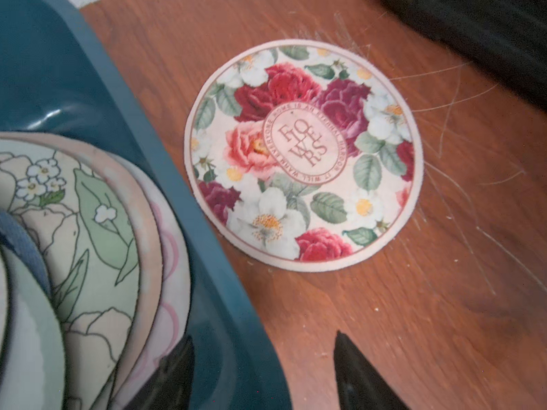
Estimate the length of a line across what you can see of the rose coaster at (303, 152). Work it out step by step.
Actual span ≈ 18.7 cm
Edges: (230, 60), (377, 251)
Apparent span = √((377 - 230)² + (251 - 60)²) = 241 px
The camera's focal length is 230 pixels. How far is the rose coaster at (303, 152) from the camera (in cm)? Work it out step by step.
Distance = focal length × actual span / apparent span = 230 × 18.7 / 241 = 17.8 cm
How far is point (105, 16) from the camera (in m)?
0.20
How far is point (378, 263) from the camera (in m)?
0.16
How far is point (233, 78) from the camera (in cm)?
19.3
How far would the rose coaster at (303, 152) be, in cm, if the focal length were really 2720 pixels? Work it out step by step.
Distance = focal length × actual span / apparent span = 2720 × 18.7 / 241 = 211.1 cm
